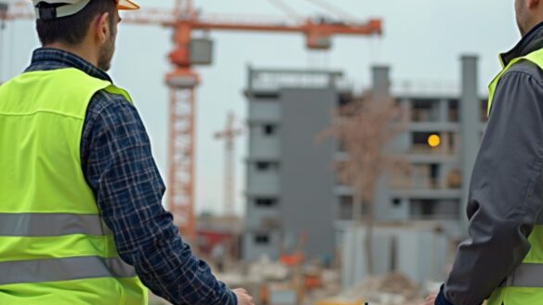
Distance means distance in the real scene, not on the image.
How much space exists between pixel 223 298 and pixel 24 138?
0.84 meters

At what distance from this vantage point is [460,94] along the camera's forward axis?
209ft

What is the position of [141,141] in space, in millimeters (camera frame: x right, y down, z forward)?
(-399, -33, 2749)

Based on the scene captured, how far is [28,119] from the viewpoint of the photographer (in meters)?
2.76

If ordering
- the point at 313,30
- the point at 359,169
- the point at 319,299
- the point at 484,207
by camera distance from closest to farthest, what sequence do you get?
1. the point at 484,207
2. the point at 319,299
3. the point at 359,169
4. the point at 313,30

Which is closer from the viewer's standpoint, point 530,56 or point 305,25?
point 530,56

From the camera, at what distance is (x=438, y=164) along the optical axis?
206 feet

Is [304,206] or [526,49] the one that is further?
[304,206]

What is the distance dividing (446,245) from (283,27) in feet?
102

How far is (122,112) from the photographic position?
274 cm

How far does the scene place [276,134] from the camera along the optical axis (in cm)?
6192

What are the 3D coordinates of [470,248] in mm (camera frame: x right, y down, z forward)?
(591, 287, 2620)

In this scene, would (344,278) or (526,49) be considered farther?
(344,278)

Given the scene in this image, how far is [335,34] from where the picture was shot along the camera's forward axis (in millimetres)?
67934

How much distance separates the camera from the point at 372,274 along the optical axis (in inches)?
1561

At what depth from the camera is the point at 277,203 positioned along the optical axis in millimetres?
61887

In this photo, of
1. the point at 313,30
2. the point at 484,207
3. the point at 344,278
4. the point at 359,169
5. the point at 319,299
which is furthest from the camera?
the point at 313,30

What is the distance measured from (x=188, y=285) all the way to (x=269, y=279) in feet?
119

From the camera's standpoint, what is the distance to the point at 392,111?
57.8 meters

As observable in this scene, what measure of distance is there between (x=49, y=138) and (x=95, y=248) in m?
0.36

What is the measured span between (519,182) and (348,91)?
200 ft

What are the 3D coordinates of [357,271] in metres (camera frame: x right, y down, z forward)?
(4.01, 5.56, 41.24)

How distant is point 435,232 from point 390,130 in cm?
1753
